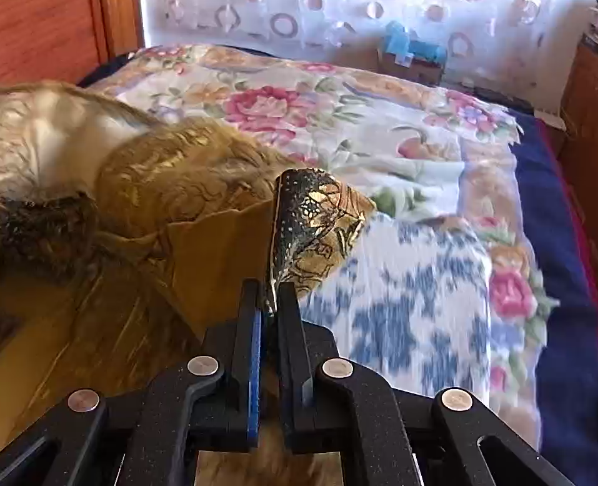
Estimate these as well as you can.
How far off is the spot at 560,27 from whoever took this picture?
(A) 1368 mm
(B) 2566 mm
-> A
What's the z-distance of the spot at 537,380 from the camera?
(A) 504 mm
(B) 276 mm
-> A
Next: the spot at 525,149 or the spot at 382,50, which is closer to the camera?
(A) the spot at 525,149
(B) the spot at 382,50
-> A
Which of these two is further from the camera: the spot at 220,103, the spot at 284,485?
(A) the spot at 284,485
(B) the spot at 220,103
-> B
